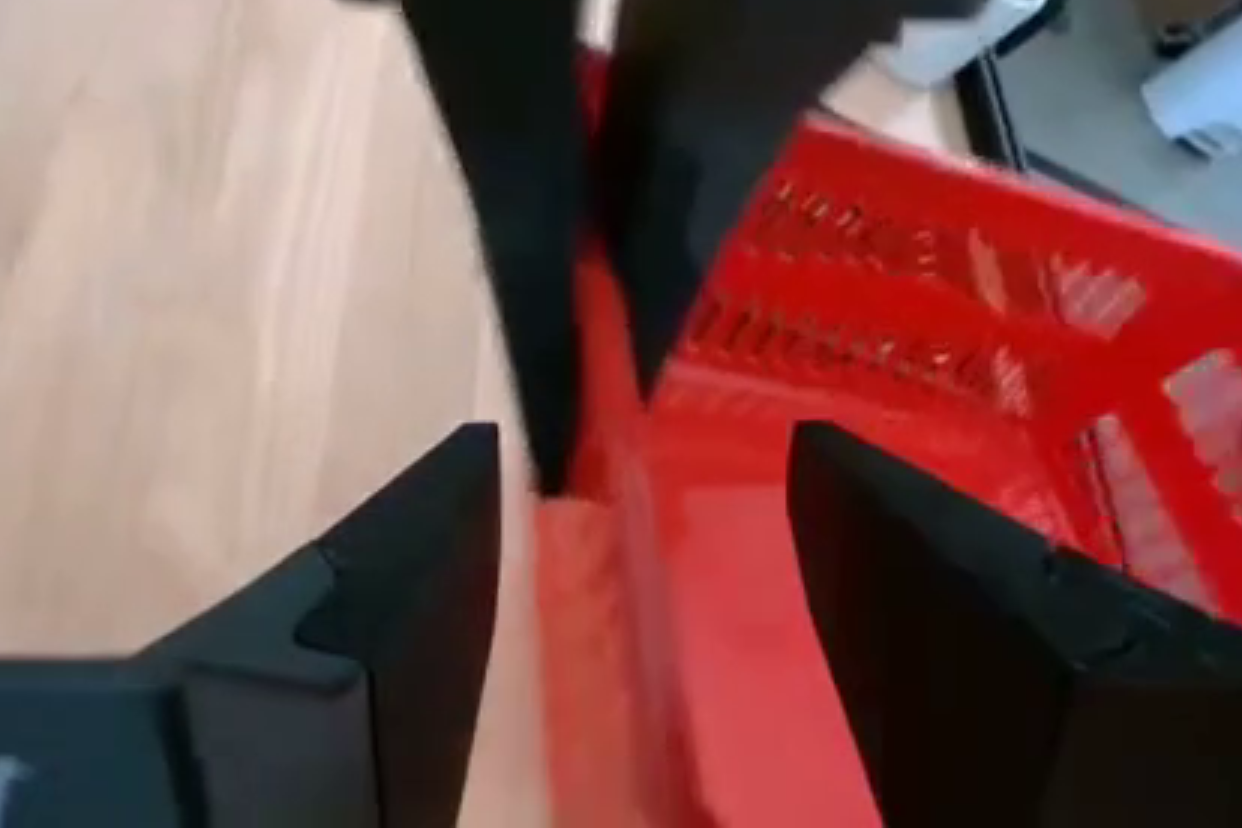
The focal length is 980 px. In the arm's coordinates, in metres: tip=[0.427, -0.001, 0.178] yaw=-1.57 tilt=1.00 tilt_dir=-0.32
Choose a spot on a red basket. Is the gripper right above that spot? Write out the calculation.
Red basket: at (1201, 466)
Where the gripper would land: (585, 497)
Error right in the image ≈ 0.184 m
Error up in the image ≈ 0.049 m
Image right, in the arm's axes = (cos(yaw), sin(yaw)) = (cos(-1.57), sin(-1.57)) = (0.001, -1.000)
Image up, in the arm's axes = (-sin(yaw), cos(yaw)) = (1.000, 0.001)
Move = error right × image right + error up × image up = 0.184 × (0.001, -1.000) + 0.049 × (1.000, 0.001) = (0.049, -0.184) m
New position = tip + move = (0.427, -0.001) + (0.049, -0.184) = (0.476, -0.185) m
Distance to move = √(0.049² + (-0.184)²) = 0.190 m
Lined up (within 0.02 m)? 0.190 ≥ 0.02, so no
